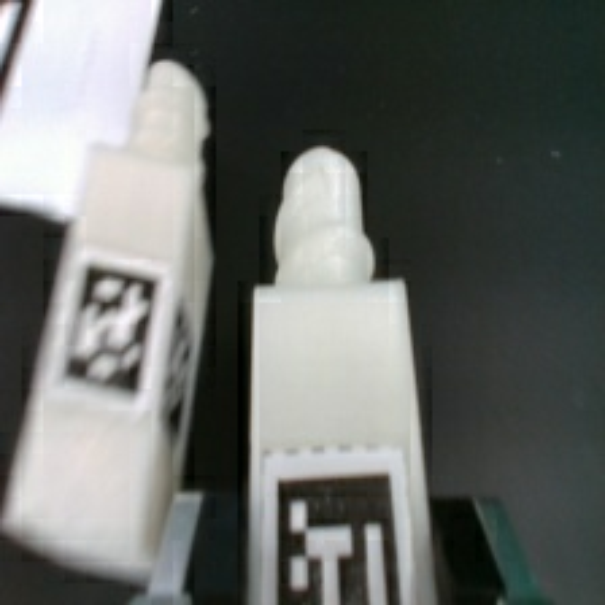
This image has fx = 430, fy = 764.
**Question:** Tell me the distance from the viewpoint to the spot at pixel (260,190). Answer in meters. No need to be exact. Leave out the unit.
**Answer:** 0.15

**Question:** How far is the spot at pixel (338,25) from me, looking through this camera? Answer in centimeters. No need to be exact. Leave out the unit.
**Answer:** 17

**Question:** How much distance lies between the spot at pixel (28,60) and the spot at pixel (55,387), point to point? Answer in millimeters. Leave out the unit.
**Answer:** 96

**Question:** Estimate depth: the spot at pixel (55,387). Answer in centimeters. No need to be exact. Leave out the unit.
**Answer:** 10

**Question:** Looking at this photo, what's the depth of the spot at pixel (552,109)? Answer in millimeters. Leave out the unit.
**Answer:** 170

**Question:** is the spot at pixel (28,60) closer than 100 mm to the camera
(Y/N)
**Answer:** N.

